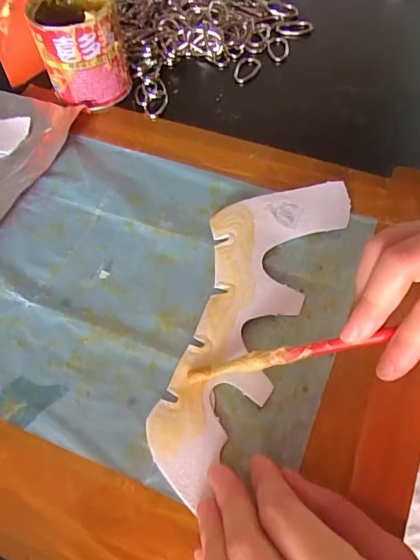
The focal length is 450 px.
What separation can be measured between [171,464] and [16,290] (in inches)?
5.75

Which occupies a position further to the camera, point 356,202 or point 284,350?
point 356,202

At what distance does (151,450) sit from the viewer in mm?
230

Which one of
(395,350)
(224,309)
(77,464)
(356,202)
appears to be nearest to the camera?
(395,350)

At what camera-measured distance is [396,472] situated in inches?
8.62

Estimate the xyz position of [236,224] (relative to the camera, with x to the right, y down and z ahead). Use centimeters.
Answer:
(1.8, -3.6, 29.6)

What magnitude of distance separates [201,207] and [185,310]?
0.08 m

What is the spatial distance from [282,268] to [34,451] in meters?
0.17

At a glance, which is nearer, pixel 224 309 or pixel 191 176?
pixel 224 309

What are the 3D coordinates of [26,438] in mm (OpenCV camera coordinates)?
(-96, 83, 240)

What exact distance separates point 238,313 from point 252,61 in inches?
10.17

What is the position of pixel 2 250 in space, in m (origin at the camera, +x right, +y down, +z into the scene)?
(-0.140, -0.020, 0.307)

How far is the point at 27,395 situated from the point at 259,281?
0.15 meters

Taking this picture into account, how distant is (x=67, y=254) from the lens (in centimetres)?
30.1

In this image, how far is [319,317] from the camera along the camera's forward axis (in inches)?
10.47

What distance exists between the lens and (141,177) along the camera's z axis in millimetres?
334

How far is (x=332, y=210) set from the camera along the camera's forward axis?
30.2cm

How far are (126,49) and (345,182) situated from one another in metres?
0.23

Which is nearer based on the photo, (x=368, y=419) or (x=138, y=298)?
(x=368, y=419)

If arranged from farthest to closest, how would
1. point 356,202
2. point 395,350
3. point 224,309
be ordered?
point 356,202
point 224,309
point 395,350

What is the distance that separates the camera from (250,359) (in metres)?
0.24

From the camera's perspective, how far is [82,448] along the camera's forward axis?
0.771ft

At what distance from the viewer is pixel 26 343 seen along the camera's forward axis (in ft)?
0.88
